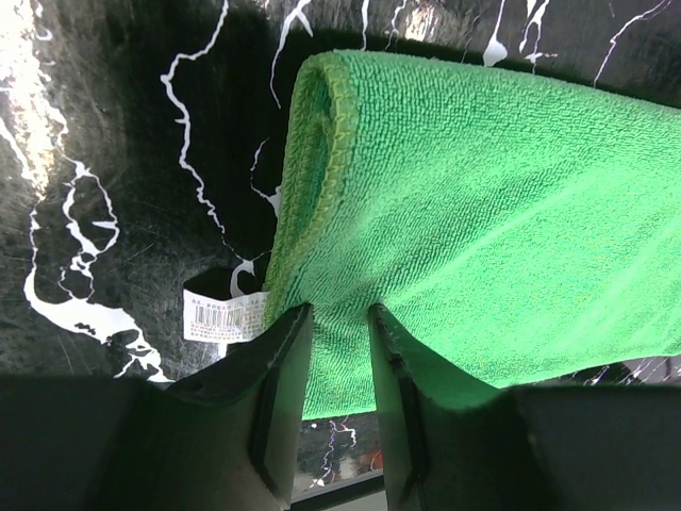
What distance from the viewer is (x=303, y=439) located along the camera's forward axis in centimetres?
22.1

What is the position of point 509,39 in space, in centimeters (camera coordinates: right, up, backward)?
(4.7, 6.2, -11.6)

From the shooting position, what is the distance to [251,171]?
0.372ft

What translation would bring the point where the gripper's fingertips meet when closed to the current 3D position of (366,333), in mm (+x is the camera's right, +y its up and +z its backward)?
(11, -8, -4)

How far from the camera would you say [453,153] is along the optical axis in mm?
113

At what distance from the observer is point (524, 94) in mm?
115

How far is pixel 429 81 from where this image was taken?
0.10 meters

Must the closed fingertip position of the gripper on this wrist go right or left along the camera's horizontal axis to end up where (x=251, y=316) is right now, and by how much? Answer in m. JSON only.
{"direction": "left", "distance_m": 0.030}

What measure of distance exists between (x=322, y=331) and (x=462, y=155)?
73mm

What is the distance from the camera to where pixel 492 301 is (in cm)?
17.4

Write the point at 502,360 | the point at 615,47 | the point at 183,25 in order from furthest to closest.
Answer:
the point at 502,360, the point at 615,47, the point at 183,25

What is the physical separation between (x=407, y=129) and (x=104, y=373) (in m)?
0.13

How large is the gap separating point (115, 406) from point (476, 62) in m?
0.12

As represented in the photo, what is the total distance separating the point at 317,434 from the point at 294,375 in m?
0.13

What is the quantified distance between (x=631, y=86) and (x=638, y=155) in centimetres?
2.5

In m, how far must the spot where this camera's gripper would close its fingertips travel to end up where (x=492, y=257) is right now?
0.06

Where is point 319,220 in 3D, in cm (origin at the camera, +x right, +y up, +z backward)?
(-0.6, 1.0, -11.0)

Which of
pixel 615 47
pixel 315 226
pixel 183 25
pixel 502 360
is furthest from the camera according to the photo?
pixel 502 360

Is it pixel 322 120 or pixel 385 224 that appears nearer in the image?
pixel 322 120

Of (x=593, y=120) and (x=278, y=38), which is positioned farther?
(x=593, y=120)

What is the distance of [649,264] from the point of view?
0.20 metres

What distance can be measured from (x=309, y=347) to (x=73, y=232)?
7.6cm

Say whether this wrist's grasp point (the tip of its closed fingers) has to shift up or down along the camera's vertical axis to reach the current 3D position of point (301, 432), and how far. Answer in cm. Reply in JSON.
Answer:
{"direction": "down", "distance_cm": 7.1}

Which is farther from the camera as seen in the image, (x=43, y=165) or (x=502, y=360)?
(x=502, y=360)

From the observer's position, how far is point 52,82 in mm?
85

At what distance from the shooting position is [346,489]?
0.29 m

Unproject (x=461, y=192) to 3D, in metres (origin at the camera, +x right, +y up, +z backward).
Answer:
(0.036, 0.021, -0.127)
